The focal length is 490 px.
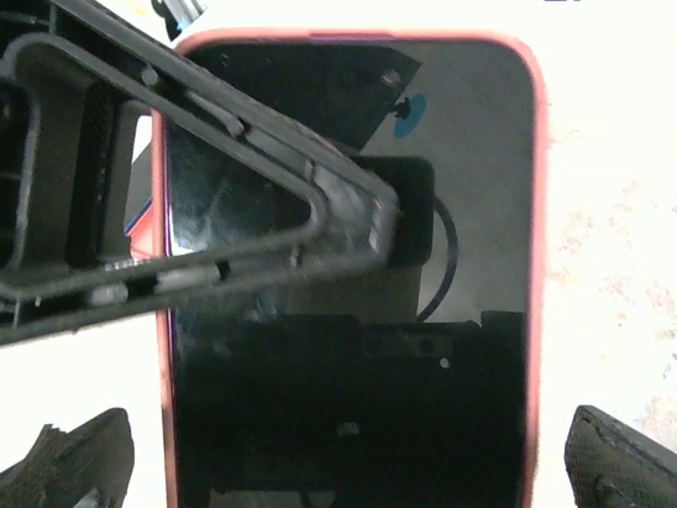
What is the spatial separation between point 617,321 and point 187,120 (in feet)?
0.835

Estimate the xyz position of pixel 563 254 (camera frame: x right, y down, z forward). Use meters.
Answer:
(0.136, 0.000, 0.290)

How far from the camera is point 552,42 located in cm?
40.9

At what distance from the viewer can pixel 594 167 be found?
1.046 feet

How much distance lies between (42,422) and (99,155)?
1.133 feet

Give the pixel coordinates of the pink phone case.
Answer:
(536, 268)

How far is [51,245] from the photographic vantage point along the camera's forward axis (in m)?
0.085

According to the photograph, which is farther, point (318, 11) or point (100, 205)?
point (318, 11)

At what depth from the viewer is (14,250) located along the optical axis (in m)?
0.077

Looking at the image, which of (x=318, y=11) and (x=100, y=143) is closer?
(x=100, y=143)

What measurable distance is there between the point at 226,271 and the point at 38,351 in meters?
0.411

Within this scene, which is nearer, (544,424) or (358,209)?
(358,209)

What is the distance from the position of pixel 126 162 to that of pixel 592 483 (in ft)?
0.367

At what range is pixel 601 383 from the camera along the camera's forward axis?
241mm

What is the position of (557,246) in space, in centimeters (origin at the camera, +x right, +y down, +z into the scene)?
(13.4, -0.5, 29.4)

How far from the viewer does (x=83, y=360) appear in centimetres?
38.4

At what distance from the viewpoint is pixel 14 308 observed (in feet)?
0.244

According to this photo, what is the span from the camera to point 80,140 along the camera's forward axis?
9.9cm
